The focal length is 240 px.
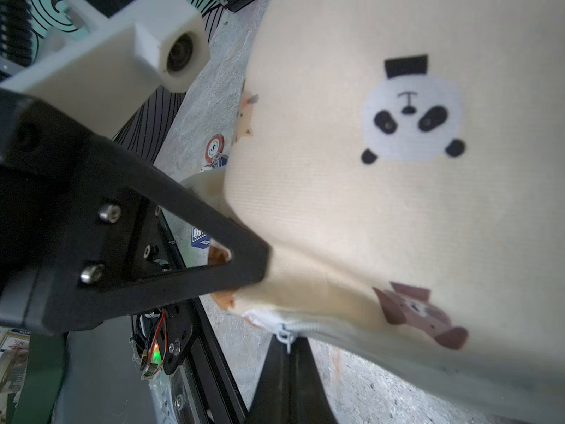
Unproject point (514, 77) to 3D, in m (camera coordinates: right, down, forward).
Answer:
(0.059, -0.032, 0.060)

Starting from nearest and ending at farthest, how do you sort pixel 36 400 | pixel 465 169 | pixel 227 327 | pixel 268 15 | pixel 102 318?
pixel 465 169 → pixel 102 318 → pixel 268 15 → pixel 227 327 → pixel 36 400

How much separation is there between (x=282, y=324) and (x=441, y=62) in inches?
3.52

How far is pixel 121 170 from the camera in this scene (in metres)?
0.087

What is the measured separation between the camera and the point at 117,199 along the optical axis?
0.089 m

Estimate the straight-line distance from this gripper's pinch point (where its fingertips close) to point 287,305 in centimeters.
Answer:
2.0

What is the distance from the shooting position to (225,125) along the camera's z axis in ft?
1.121

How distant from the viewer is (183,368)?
275mm

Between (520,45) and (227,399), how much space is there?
11.27 inches

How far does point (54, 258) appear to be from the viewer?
0.249ft

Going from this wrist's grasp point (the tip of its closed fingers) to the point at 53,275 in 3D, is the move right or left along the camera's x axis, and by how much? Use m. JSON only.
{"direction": "left", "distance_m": 0.078}

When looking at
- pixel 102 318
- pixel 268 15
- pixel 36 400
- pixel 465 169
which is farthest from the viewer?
pixel 36 400

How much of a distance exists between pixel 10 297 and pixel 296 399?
0.309 feet

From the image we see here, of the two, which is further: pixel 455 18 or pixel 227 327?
pixel 227 327

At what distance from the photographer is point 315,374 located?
0.076 meters

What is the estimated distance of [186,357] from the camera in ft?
0.911

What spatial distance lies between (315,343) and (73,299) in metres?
0.155

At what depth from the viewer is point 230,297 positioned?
10.5 centimetres

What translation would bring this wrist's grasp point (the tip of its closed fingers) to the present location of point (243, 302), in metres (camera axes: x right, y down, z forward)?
(-0.021, -0.016, 0.003)

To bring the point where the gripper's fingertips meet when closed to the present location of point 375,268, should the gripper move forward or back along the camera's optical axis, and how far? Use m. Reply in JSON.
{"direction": "back", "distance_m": 0.021}

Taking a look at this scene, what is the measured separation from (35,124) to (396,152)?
0.107 m

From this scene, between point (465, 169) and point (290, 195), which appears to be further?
point (290, 195)

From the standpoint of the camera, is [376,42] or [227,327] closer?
[376,42]

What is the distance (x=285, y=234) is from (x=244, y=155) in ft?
0.129

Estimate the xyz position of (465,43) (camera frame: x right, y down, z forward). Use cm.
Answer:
(5.1, -4.4, 6.6)

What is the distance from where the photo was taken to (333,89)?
0.086 meters

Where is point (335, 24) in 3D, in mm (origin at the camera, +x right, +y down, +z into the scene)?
(19, -64, 87)
